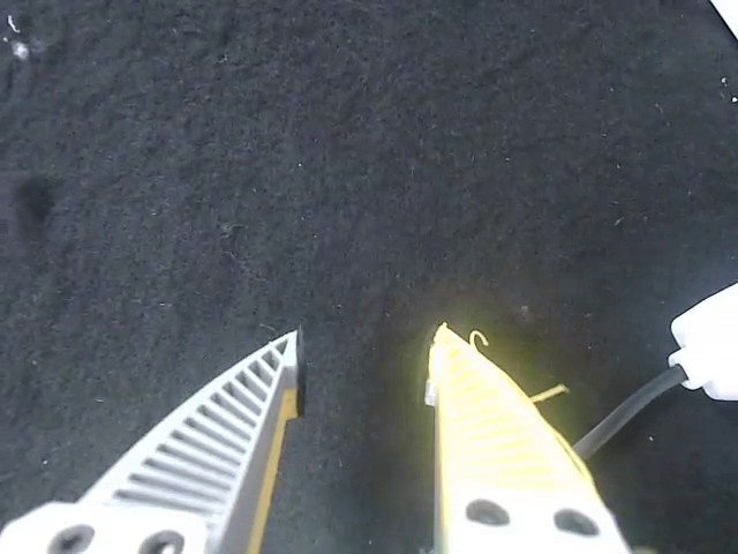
<question>Who's closer to the camera, the point at (188, 429) or the point at (74, 45)?</question>
<answer>point at (188, 429)</answer>
<question>Quick sanity check: the point at (42, 279) more than 20in out from the camera?</question>
<answer>no</answer>
<question>From where this photo was taken, how far away is the point at (188, 92)? Answer in inches. Round it.</question>
<answer>8</answer>
<question>Roughly how far is the point at (188, 92) from the point at (44, 338) in the actual scene? Answer in inches. Round it.</question>
<answer>4</answer>
<question>What distance separates the point at (44, 338) from the camera? Answer in inches. Round it.</question>
<answer>7</answer>
<question>I'm wondering how far the point at (19, 65) is from the point at (74, 45). Answer in inches. Round it.</question>
<answer>1</answer>
